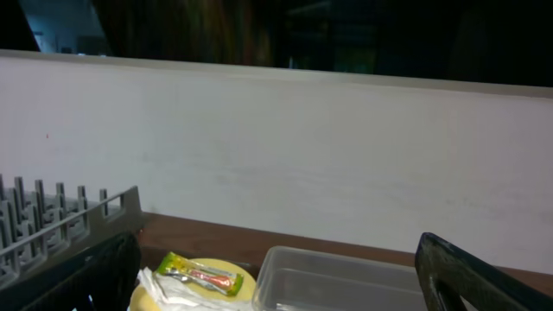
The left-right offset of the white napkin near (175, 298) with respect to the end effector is 14 centimeters left.
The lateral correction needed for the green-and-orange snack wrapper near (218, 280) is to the left.
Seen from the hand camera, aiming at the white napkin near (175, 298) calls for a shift down.
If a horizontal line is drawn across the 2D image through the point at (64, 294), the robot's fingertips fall above it.
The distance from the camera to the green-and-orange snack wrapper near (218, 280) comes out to 46 centimeters.
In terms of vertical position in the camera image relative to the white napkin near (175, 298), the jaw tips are further up.
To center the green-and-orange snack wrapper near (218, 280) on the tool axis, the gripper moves 9 centimeters left and 31 centimeters down.
